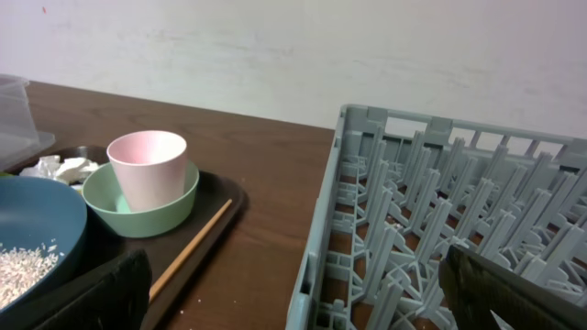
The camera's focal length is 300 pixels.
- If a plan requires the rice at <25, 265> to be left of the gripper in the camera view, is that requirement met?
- Yes
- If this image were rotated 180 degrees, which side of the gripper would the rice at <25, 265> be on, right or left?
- Right
